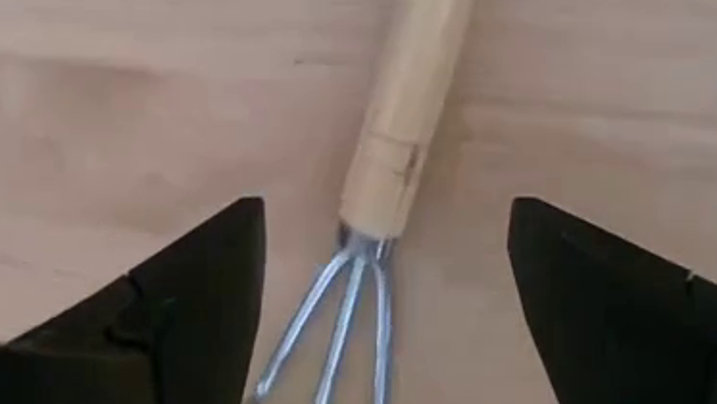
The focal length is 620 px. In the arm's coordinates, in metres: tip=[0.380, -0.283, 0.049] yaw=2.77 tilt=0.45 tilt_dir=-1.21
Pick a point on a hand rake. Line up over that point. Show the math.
Hand rake: pixel (393, 137)
Where the gripper would land: (439, 194)
Gap right in the picture ≈ -0.009 m
Gap up in the picture ≈ 0.015 m
Picture right, in the arm's axes = (cos(yaw), sin(yaw)) = (cos(2.77), sin(2.77)) = (-0.932, 0.363)
Picture up, in the arm's axes = (-sin(yaw), cos(yaw)) = (-0.363, -0.932)
Move = gap right × picture right + gap up × picture up = -0.009 × (-0.932, 0.363) + 0.015 × (-0.363, -0.932) = (0.003, -0.017) m
New position = tip + move = (0.380, -0.283) + (0.003, -0.017) = (0.383, -0.300) m
Distance to move = √(0.003² + (-0.017)²) = 0.017 m
Already lined up (within 0.02 m)? 0.017 < 0.02, so yes
